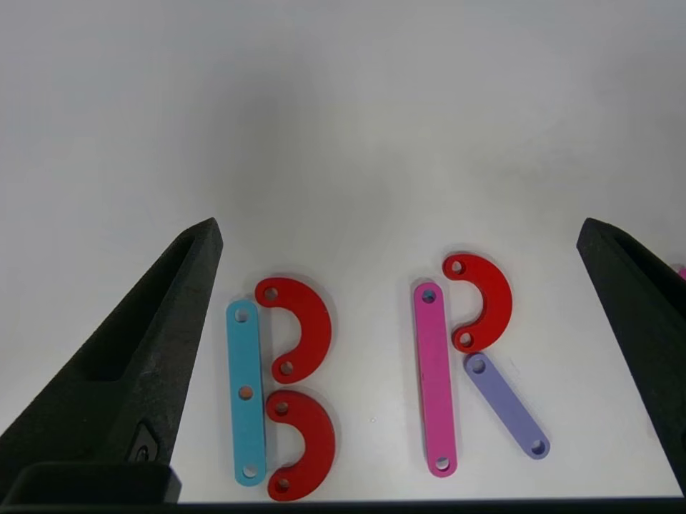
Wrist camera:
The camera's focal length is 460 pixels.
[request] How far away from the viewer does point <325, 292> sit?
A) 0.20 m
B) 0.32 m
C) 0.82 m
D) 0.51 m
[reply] B)
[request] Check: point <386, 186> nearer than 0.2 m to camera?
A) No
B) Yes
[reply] A)
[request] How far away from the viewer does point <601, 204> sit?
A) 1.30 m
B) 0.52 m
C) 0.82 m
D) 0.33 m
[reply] D)
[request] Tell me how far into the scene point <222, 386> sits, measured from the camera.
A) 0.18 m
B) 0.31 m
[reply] B)
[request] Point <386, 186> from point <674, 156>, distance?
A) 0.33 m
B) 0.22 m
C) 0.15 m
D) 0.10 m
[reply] B)
